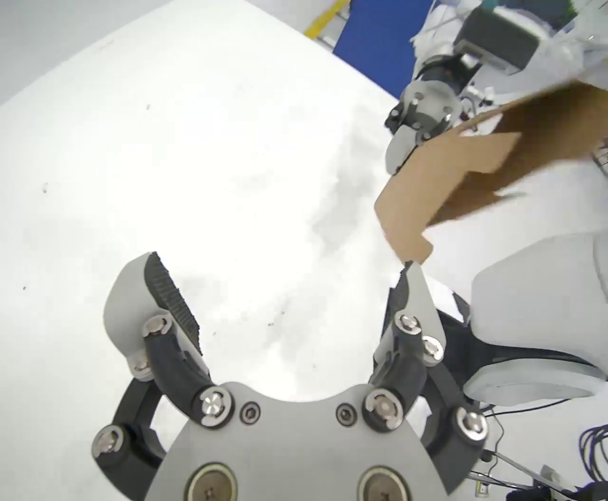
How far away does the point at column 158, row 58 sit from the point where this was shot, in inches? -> 13.8 inches
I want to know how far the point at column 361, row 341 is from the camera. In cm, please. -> 31.7 centimeters
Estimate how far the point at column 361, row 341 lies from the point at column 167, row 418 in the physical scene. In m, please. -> 0.244 meters
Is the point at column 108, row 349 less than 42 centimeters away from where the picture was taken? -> yes
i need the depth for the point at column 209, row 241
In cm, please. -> 28.7 centimeters
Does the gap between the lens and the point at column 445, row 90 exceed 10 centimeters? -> yes
